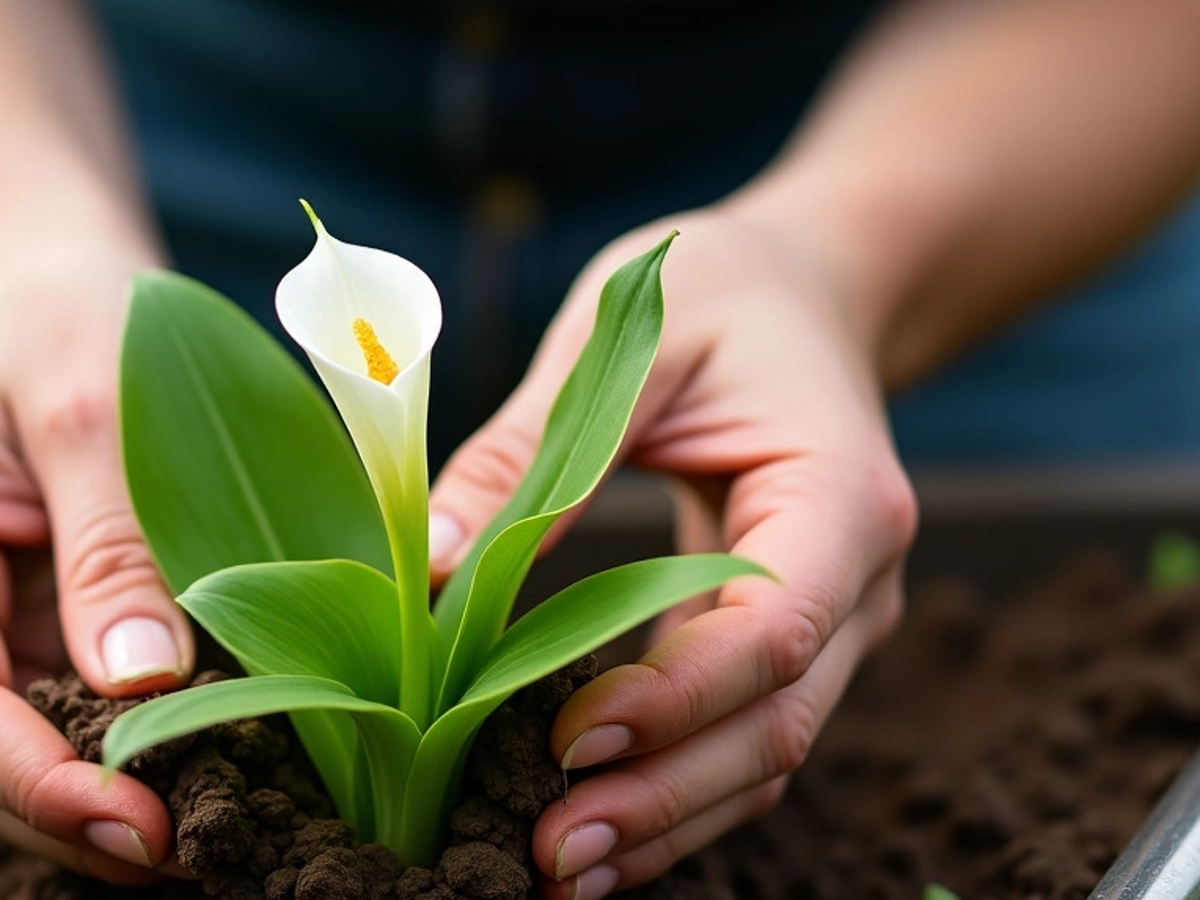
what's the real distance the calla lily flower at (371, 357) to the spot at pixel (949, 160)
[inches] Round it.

12 inches

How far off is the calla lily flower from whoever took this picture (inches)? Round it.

22 inches

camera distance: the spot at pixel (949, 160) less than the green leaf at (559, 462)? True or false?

false

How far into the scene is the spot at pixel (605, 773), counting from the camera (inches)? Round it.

23 inches

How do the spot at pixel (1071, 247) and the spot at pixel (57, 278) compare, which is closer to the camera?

the spot at pixel (57, 278)

